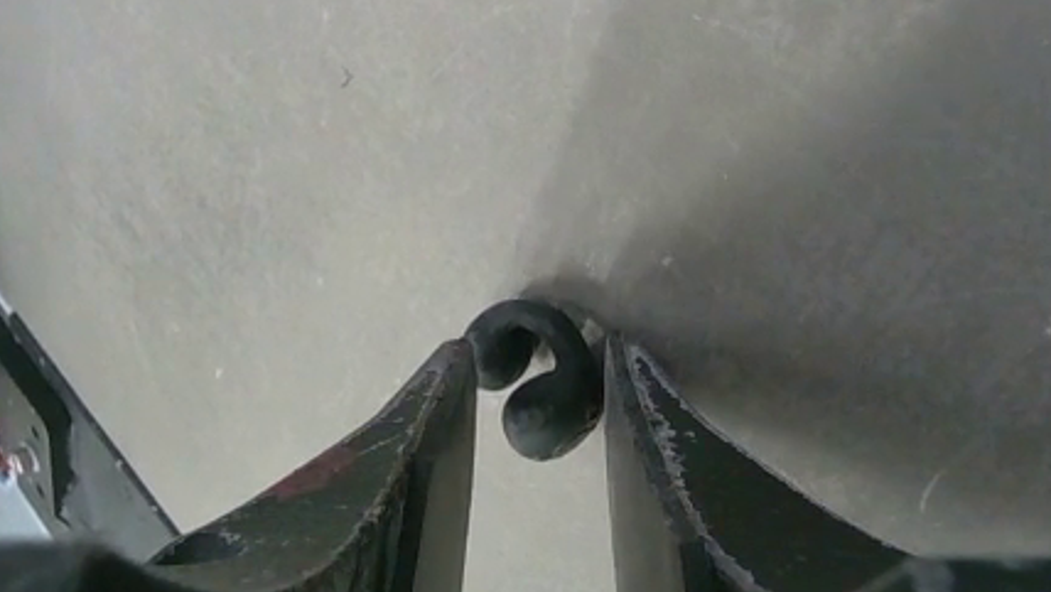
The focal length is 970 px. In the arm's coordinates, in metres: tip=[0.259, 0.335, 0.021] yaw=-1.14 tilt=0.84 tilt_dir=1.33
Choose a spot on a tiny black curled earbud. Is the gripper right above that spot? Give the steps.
Tiny black curled earbud: pixel (539, 381)
Spot straight below the gripper: (564, 347)
Offset right in the image ≈ -0.003 m
Offset up in the image ≈ -0.006 m
Image right, in the arm's axes = (cos(yaw), sin(yaw)) = (cos(-1.14), sin(-1.14)) = (0.418, -0.909)
Image up, in the arm's axes = (-sin(yaw), cos(yaw)) = (0.909, 0.418)
Move = offset right × image right + offset up × image up = -0.003 × (0.418, -0.909) + (-0.006) × (0.909, 0.418) = (-0.007, 0.000) m
Goal = tip + move = (0.259, 0.335) + (-0.007, 0.000) = (0.252, 0.335) m
Length of the move = √((-0.007)² + 0.000²) = 0.007 m
Lined up (within 0.02 m)? 0.007 < 0.02, so yes
